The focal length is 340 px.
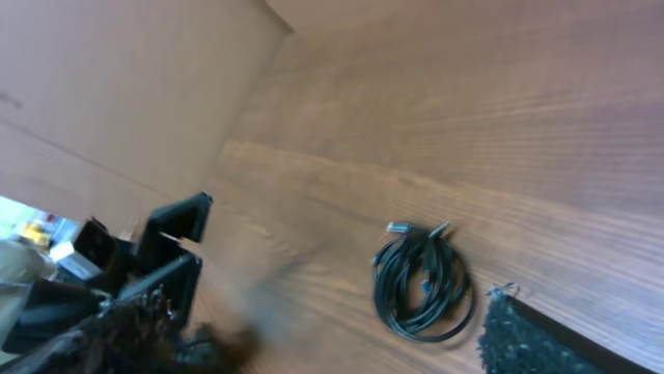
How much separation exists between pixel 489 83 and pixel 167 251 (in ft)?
1.453

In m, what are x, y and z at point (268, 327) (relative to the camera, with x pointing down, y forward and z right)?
(0.213, 0.502, -0.091)

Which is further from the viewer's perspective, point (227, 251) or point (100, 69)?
point (100, 69)

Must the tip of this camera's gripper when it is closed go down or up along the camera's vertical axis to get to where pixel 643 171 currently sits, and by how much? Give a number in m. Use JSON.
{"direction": "up", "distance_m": 0.046}

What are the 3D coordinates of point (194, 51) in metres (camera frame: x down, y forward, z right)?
(-0.367, 0.917, -0.369)

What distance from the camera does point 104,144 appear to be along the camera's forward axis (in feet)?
2.747

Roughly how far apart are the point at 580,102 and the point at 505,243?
0.533 feet

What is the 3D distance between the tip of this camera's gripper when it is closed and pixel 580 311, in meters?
0.269

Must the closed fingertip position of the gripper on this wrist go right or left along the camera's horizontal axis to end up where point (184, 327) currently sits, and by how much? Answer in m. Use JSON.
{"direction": "left", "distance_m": 0.141}

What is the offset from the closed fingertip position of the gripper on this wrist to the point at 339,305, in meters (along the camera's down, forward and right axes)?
(0.119, 0.334, 0.014)

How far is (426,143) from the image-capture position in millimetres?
450

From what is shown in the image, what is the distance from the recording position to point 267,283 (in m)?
0.551

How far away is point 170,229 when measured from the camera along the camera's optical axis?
0.400 m

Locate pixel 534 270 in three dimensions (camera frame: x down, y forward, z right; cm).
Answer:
(7.6, 29.7, 18.3)

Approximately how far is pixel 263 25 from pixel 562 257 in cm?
99.4

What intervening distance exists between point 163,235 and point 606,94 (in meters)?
0.493

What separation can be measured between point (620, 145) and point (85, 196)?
40.38 inches

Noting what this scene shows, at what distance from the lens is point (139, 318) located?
81 millimetres

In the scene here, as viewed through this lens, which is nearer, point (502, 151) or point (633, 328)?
point (633, 328)

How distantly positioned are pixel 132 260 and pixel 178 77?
2.276ft

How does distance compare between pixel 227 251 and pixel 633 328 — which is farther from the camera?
pixel 227 251

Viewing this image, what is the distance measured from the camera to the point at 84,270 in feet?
1.061

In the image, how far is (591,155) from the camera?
307 millimetres

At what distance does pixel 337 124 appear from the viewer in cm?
61.7

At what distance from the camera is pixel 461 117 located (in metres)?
0.431

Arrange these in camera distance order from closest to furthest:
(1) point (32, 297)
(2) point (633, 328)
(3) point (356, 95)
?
(2) point (633, 328) → (1) point (32, 297) → (3) point (356, 95)

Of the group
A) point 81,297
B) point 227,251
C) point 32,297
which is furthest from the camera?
point 227,251
